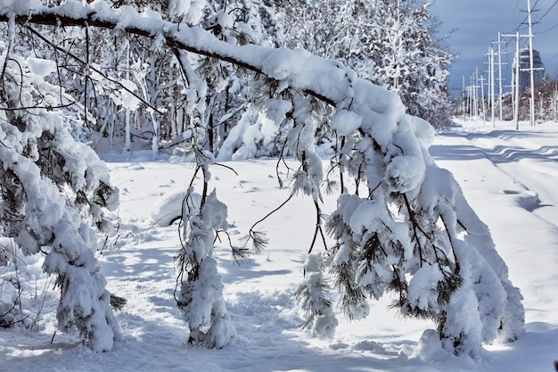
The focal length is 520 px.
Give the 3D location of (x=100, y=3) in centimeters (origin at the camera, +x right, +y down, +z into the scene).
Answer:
(-104, -106, 301)

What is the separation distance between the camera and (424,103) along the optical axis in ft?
98.1

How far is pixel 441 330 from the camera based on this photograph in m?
3.13

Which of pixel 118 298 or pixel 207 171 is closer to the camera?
pixel 207 171

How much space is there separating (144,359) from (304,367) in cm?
108

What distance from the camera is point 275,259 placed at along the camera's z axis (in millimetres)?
6621

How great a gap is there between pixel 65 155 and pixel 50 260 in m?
1.09

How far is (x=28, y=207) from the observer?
349 centimetres

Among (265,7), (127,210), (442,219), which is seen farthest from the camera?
(265,7)

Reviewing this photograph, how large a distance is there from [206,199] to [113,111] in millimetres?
19233

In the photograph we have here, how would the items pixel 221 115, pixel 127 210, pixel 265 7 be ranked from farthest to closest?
pixel 221 115
pixel 265 7
pixel 127 210

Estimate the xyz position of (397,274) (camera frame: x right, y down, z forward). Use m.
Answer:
(0.73, 0.54, 3.18)

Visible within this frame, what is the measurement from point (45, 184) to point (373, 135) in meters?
2.23

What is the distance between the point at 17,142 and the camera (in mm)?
3900

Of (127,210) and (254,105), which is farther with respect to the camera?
(127,210)

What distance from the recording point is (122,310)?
4855 millimetres

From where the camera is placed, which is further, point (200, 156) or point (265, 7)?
point (265, 7)

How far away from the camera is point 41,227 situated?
3.49 m

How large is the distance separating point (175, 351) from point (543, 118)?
244ft

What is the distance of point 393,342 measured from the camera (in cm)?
386

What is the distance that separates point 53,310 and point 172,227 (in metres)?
3.59

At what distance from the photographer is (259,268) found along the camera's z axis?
629 centimetres

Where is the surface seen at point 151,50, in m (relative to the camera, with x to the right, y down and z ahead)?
(-0.76, -0.80, 3.08)
